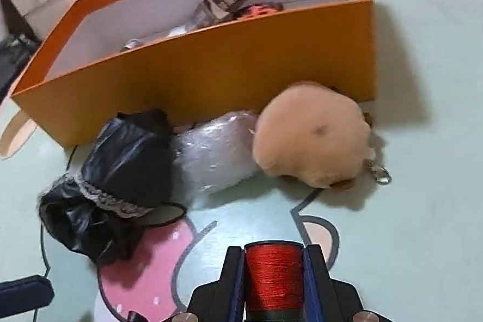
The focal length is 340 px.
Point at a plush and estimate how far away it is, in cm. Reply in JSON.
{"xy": [313, 132], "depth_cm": 14.5}
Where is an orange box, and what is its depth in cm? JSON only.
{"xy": [80, 78], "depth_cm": 16.9}
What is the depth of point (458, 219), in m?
0.14
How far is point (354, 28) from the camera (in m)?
0.14
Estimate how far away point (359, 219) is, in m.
0.15
